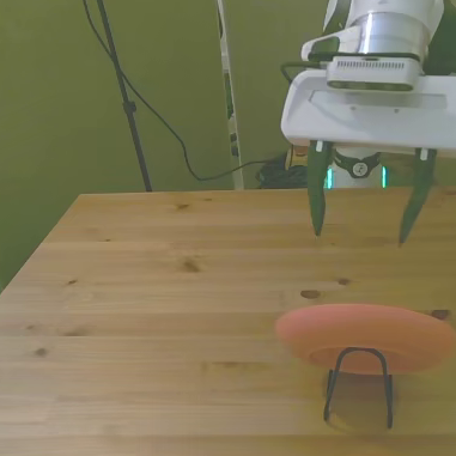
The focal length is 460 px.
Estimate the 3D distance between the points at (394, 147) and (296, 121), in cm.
10.8
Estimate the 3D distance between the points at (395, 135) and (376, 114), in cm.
3.1
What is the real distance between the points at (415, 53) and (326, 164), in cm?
14.0
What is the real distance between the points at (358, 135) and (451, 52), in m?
0.193
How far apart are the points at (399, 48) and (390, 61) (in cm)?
1.4
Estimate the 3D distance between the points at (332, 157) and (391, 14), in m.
0.151
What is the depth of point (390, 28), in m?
0.454
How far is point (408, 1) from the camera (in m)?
0.460
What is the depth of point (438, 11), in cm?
56.7
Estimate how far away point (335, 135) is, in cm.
48.2
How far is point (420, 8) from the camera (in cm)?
46.5
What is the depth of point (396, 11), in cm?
45.5
